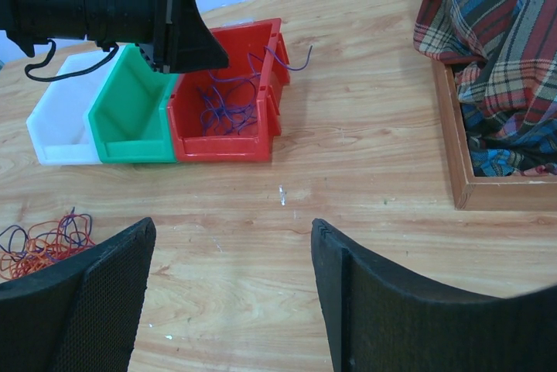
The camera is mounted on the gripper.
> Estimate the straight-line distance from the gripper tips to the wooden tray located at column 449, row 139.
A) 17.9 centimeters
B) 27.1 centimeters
B) 27.1 centimeters
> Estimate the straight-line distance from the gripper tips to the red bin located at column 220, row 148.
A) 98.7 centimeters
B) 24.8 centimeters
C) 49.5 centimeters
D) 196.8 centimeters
B) 24.8 centimeters
